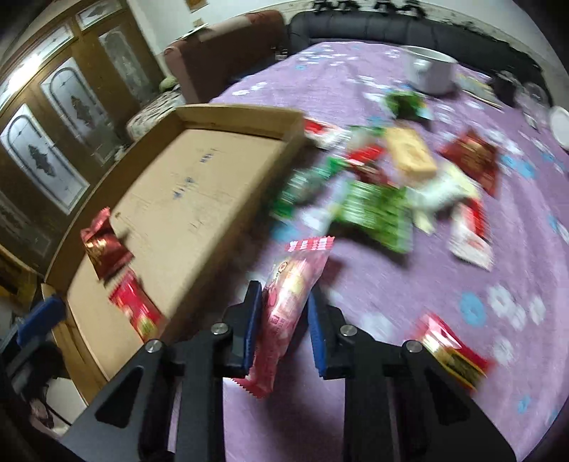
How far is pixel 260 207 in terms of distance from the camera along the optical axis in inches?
6.09

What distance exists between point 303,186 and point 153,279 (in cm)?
13.3

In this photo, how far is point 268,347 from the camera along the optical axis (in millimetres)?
99

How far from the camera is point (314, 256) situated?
0.12 m

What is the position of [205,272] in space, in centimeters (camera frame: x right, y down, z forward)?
(-4.3, 2.1, 11.6)

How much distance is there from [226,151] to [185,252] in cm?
11.4

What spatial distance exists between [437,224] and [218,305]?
0.522 ft

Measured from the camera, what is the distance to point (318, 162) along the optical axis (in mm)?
176

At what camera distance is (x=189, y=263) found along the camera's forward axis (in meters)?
0.15

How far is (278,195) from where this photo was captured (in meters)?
0.15

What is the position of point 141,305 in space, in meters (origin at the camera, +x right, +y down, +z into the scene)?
(-0.096, 0.048, 0.121)

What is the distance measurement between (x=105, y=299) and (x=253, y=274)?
14.9 centimetres

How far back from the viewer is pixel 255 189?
135 millimetres

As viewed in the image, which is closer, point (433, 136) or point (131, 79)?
point (433, 136)

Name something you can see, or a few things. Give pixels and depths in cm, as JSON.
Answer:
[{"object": "shallow cardboard tray", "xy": [249, 199], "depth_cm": 13.3}, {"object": "dark red snack bag", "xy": [105, 248], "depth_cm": 14.9}, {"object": "bright red packet", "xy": [137, 312], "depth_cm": 11.8}, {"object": "white mug", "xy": [430, 74], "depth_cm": 17.9}, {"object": "pink snack packet", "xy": [288, 302], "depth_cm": 10.6}]

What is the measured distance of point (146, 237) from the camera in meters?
0.17

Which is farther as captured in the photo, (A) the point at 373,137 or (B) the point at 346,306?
(A) the point at 373,137

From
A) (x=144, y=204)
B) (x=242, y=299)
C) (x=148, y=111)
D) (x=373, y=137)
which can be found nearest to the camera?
(x=242, y=299)
